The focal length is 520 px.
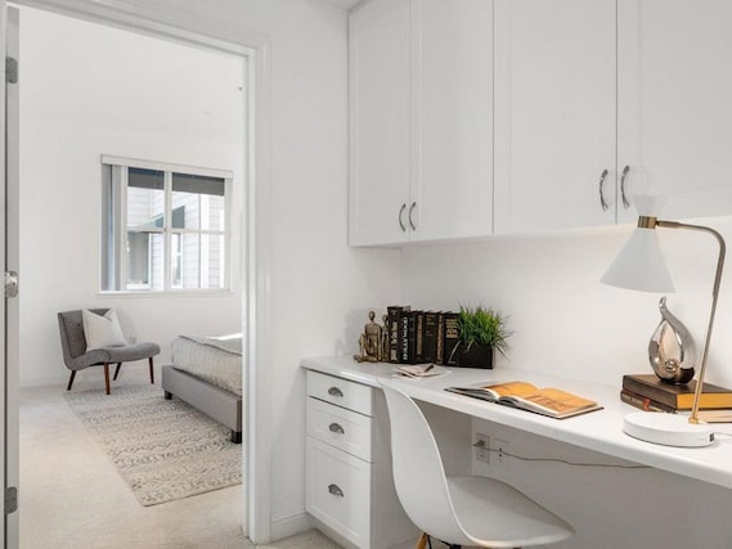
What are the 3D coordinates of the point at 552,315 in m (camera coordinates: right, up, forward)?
(0.75, -0.17, 2.10)

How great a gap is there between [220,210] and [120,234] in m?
1.21

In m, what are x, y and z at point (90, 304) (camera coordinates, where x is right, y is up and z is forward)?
(-2.95, -0.32, 5.52)

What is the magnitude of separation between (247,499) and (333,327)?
0.88 m

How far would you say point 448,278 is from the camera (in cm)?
255

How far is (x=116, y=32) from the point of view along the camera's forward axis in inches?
136

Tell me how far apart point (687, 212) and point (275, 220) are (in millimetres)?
1614

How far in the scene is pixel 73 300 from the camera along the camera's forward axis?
5438 mm

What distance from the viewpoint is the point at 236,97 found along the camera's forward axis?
15.5 feet

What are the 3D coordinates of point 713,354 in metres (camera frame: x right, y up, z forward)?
(1.07, -0.25, 1.61)

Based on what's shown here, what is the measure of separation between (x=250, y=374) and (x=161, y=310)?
13.1 ft

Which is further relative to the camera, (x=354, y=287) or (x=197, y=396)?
(x=197, y=396)

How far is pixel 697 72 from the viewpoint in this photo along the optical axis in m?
1.36

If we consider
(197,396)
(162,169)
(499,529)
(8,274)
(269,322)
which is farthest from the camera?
(162,169)

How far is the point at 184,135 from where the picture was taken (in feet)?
19.8

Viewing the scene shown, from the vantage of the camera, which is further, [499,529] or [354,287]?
[354,287]

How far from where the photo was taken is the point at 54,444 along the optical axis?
3562mm

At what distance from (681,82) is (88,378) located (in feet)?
19.0

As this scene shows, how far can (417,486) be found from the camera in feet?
4.82

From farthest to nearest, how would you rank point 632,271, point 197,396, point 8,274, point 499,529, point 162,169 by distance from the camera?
point 162,169 > point 197,396 > point 8,274 > point 499,529 > point 632,271

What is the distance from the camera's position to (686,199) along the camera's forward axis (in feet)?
4.54

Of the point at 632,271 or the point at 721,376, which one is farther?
the point at 721,376

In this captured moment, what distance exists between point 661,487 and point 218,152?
5835mm
